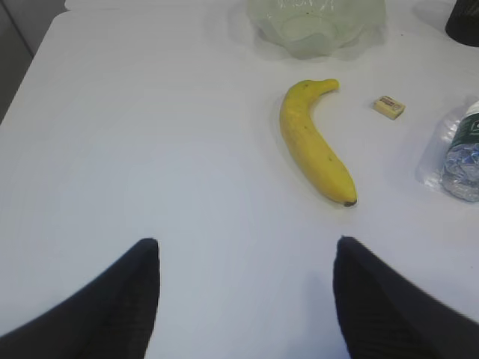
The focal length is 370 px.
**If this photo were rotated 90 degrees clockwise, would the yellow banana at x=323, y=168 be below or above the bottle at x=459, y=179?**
above

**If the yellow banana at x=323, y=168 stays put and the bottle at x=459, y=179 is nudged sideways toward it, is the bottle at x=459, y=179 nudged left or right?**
left

